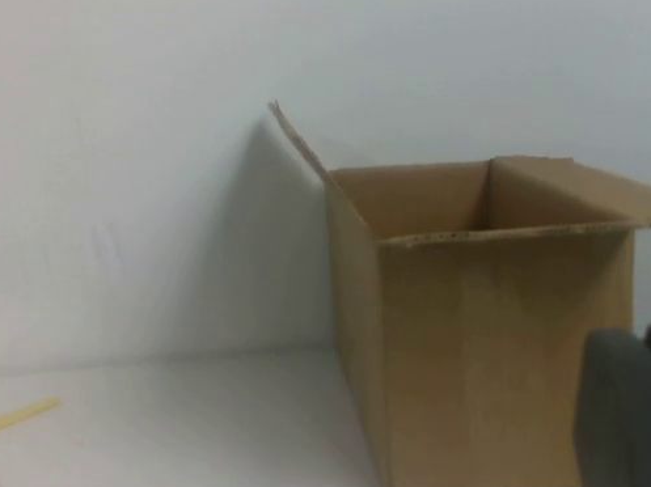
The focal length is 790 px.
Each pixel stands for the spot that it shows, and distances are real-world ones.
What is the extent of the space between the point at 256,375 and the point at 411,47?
321 millimetres

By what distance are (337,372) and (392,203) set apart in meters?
0.16

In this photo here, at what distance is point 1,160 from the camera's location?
67.9cm

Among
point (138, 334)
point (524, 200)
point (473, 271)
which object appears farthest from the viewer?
point (138, 334)

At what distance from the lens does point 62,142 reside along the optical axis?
2.242ft

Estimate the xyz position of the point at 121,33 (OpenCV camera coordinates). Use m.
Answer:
(-0.172, -0.177, 0.668)

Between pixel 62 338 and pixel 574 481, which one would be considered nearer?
pixel 574 481

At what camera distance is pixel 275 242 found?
73.0 cm

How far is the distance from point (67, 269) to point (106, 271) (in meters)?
0.03

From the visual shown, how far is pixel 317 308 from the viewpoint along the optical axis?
75.1 cm

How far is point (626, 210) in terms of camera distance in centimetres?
47.0

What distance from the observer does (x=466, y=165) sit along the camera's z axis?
2.353ft

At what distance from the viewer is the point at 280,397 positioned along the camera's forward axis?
0.67 metres

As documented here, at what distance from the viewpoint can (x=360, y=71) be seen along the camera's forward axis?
2.267 feet

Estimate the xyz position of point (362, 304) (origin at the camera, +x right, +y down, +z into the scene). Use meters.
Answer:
(0.025, 0.042, 0.540)

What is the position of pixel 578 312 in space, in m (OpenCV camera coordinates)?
(0.151, 0.041, 0.475)

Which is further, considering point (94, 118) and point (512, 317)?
point (94, 118)

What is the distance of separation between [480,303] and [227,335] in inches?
13.64

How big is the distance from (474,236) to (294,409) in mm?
266

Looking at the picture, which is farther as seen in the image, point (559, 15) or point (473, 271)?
point (559, 15)

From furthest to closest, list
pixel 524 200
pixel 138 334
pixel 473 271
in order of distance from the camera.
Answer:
pixel 138 334, pixel 524 200, pixel 473 271

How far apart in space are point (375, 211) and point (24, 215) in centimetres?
30.8

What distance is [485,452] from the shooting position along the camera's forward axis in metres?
0.50
